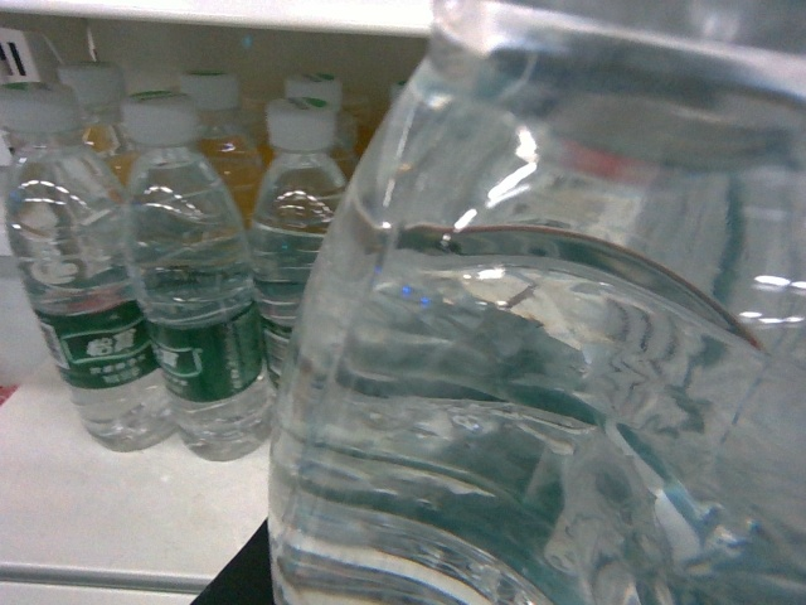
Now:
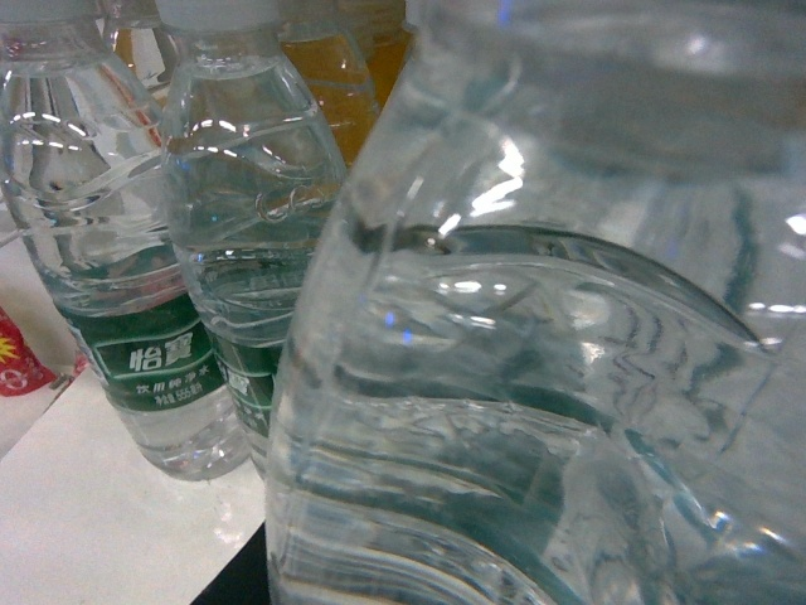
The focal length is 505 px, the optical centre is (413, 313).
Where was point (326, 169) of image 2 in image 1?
[228, 218]
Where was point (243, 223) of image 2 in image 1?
[176, 250]
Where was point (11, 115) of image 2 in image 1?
[20, 183]
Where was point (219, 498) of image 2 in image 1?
[149, 462]
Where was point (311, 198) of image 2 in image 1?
[219, 236]
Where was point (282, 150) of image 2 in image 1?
[200, 206]
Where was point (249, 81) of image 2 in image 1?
[180, 168]
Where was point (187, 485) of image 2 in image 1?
[122, 455]
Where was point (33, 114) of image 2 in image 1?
[35, 182]
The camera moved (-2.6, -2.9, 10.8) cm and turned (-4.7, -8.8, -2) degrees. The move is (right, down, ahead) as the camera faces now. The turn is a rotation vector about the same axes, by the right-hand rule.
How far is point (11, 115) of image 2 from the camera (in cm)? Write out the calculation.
Same point in image 1: (20, 183)
Lens distortion: small
With the camera's turn undone = (20, 183) rotated by (4.7, 8.8, 2) degrees = (129, 141)
Disparity in x = 129 - 11 = 118 px
Pixels from centre = 129 - 413 = -284 px
Depth = (focal length · move right - pixels from centre · move ahead) / disparity = (505 · (-2.6) - (-284) · 10.8) / 118 = (-1313 - (-3067.2)) / 118 = 1754.2 / 118 = 14.9 cm
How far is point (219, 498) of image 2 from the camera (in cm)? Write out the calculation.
Same point in image 1: (149, 462)
Lens distortion: small
With the camera's turn undone = (149, 462) rotated by (4.7, 8.8, 2) degrees = (241, 403)
Disparity in y = 403 - 498 = -95 px
Pixels from centre = 403 - 313 = 90 px
Depth = (focal length · move down - pixels from centre · move ahead) / disparity = (505 · (-2.9) - 90 · 10.8) / (-95) = (-1464.5 - 972) / (-95) = -2436.5 / (-95) = 25.6 cm
